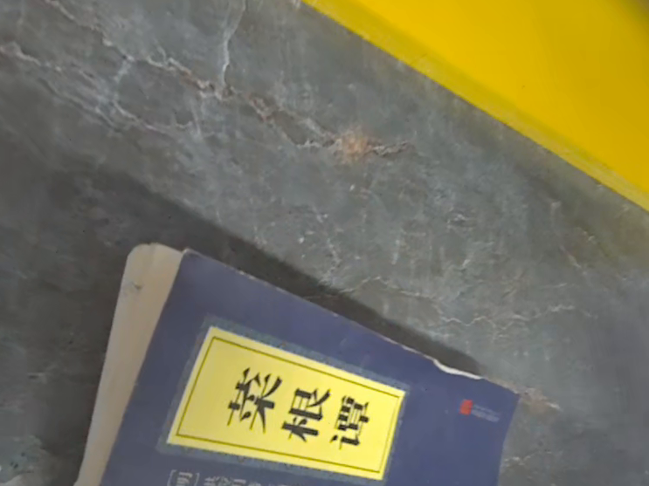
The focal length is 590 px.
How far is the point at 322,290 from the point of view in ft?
0.717

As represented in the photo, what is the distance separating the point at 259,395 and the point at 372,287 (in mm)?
88

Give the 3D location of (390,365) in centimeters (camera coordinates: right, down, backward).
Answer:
(2.1, 3.9, -20.0)

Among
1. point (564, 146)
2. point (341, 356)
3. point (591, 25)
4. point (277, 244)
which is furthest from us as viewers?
point (591, 25)

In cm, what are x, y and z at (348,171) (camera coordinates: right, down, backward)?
(0.7, -2.4, -23.7)

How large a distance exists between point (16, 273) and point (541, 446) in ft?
0.884

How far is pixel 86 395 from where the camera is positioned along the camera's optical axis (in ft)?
0.492

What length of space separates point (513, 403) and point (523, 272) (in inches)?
3.07

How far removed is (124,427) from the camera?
0.132 m

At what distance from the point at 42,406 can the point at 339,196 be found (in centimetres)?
13.1

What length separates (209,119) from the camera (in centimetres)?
19.4

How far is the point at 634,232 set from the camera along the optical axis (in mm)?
422

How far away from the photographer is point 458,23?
0.282 meters

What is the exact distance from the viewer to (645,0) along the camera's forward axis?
1.448 feet

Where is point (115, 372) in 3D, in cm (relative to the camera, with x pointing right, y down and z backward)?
(-5.2, 3.0, -13.6)

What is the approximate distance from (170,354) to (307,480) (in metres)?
0.068

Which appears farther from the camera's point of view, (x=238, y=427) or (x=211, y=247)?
(x=211, y=247)

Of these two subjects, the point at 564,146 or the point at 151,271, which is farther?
the point at 564,146

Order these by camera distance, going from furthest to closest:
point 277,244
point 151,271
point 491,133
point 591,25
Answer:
point 591,25
point 491,133
point 277,244
point 151,271

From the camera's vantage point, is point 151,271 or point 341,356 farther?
point 341,356

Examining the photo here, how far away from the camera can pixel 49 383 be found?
143mm

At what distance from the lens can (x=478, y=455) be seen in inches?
9.63

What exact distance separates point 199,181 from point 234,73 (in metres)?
0.039
